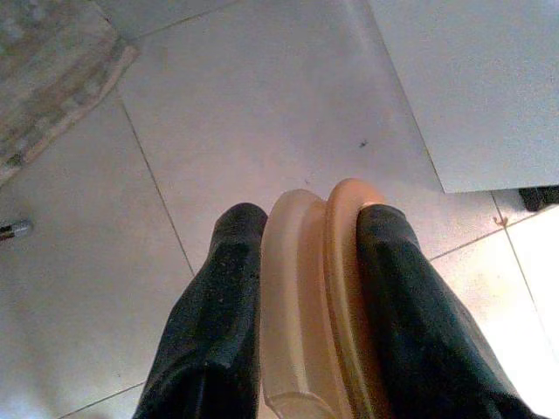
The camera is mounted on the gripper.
Which is the closer of the two, the spot at pixel (535, 258) or the spot at pixel (339, 251)?
spot at pixel (339, 251)
Between the spot at pixel (521, 290) and the spot at pixel (138, 34), what's the distance, in inches?
35.2
depth of the spot at pixel (521, 290)
Answer in inches.
28.0
I'd like the distance from the camera to the spot at pixel (166, 98). Answer in inches.
25.6
Find the real distance, not the image one, between the spot at pixel (166, 98) and the spot at pixel (535, 258). Answer in inches.
31.1
Depth of the spot at pixel (227, 162) from the viewer, in inches?
25.8
